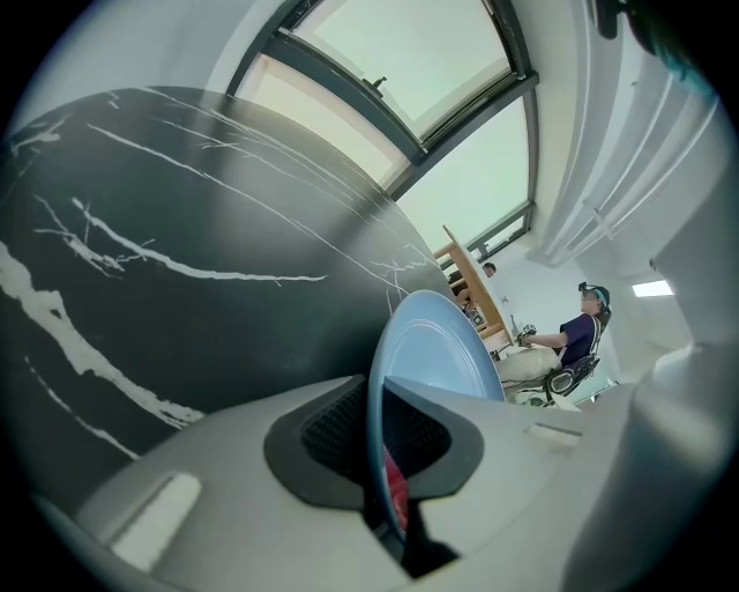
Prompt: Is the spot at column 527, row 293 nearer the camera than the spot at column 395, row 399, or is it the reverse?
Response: spot at column 395, row 399

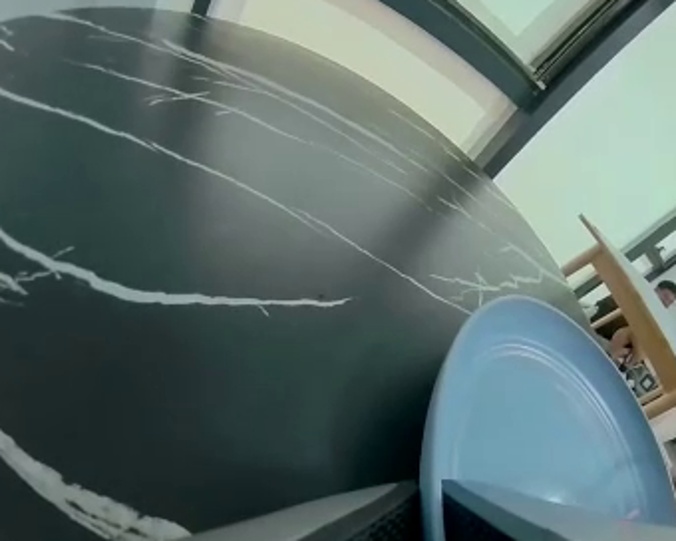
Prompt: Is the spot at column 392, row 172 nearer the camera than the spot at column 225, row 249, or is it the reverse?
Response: spot at column 225, row 249

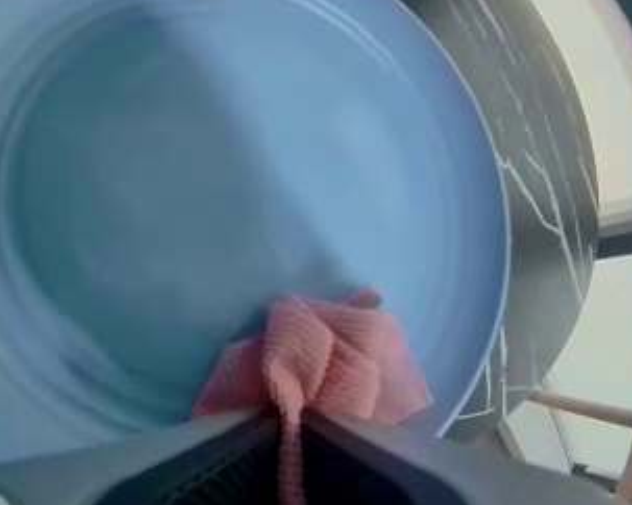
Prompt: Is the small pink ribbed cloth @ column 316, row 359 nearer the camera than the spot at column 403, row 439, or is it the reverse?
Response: spot at column 403, row 439

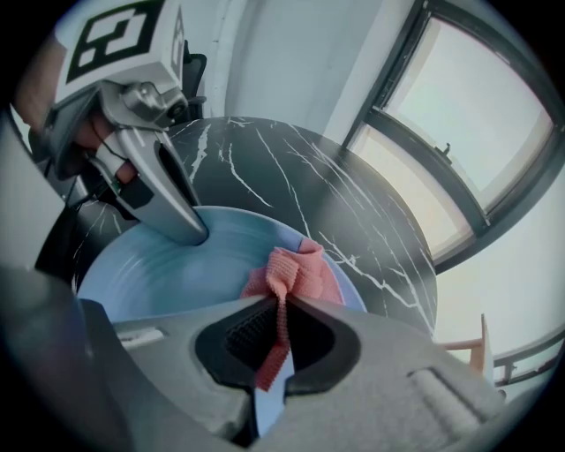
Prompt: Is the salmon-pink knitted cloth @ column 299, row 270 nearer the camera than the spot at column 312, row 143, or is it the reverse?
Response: salmon-pink knitted cloth @ column 299, row 270

